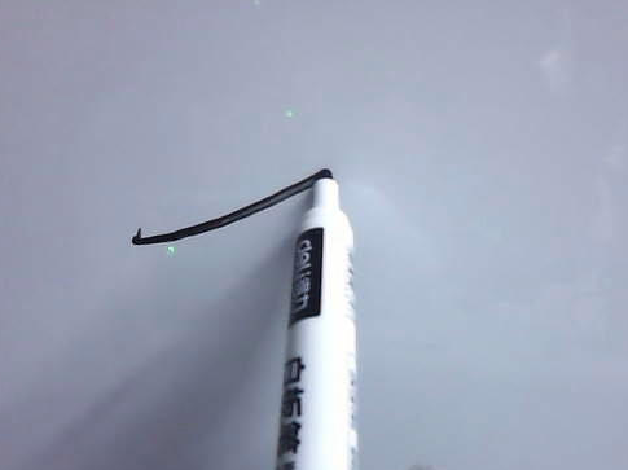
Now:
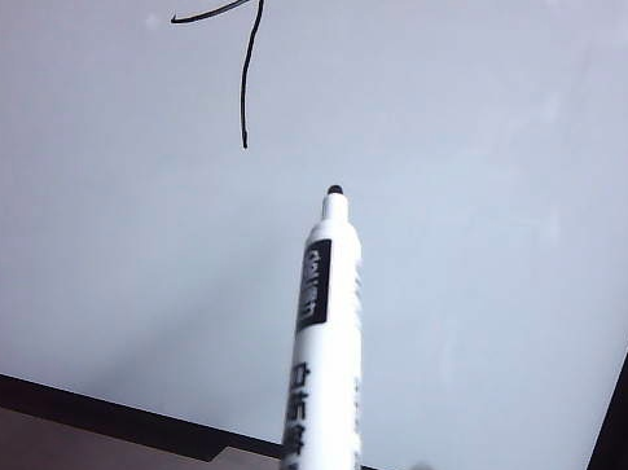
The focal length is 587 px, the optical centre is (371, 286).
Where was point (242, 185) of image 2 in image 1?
out of view
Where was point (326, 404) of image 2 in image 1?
moved
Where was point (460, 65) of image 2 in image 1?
out of view
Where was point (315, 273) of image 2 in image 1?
moved
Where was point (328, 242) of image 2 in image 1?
moved
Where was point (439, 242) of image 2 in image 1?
out of view
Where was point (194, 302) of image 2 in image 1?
out of view
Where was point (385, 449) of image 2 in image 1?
out of view
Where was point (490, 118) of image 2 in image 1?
out of view
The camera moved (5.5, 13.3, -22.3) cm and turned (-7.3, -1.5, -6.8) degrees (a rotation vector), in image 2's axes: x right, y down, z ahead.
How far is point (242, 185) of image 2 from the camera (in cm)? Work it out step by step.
Same point in image 1: out of view, so can't triangulate
Estimated depth ≈ 43.4 cm
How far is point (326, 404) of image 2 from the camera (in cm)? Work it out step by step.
Same point in image 1: it moved, so can't triangulate
Estimated depth ≈ 10.5 cm
